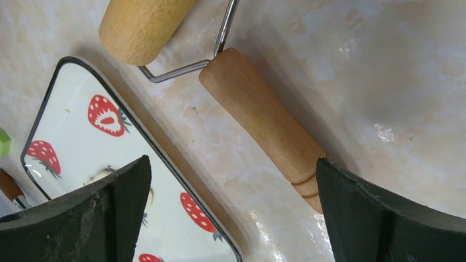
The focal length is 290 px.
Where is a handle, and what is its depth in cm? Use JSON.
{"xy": [232, 82], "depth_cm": 15.6}
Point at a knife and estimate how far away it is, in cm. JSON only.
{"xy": [3, 179], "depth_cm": 57.5}
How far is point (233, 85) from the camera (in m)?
0.157
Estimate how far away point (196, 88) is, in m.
0.213
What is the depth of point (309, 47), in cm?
15.7
